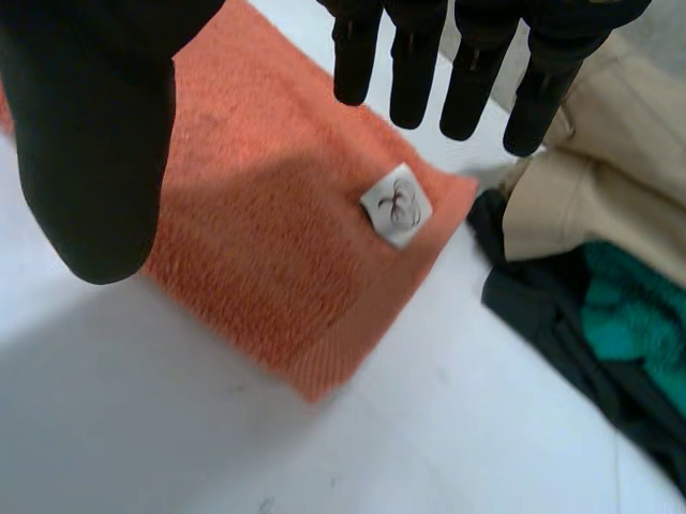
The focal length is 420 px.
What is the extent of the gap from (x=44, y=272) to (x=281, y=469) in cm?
9.2

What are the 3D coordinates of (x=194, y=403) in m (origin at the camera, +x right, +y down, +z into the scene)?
(-0.043, 0.044, 0.124)

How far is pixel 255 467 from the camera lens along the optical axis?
122mm

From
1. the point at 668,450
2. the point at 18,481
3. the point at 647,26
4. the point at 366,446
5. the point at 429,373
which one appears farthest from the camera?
the point at 647,26

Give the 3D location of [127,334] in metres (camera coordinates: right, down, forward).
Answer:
(-0.064, 0.024, 0.126)

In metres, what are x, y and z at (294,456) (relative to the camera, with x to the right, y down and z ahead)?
(-0.014, 0.063, 0.130)

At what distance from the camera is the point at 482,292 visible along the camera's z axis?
244 millimetres

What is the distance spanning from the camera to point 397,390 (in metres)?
0.17

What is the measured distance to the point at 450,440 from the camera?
16.6cm

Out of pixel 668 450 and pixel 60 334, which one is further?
pixel 668 450

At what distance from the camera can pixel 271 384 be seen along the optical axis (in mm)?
141

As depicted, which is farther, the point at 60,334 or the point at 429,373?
the point at 429,373

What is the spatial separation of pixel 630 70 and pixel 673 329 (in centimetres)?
12.8

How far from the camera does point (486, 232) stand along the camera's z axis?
0.27 meters

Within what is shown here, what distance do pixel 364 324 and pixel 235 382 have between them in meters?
0.06

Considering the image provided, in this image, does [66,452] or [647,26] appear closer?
[66,452]

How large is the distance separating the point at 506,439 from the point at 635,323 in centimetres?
9.7

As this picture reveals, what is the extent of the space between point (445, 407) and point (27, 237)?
0.16m

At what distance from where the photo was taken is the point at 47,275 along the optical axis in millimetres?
124

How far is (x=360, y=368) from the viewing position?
165 millimetres

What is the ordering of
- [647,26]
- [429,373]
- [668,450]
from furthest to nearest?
[647,26]
[668,450]
[429,373]

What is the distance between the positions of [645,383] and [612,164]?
11.3cm

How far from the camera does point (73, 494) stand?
0.10m
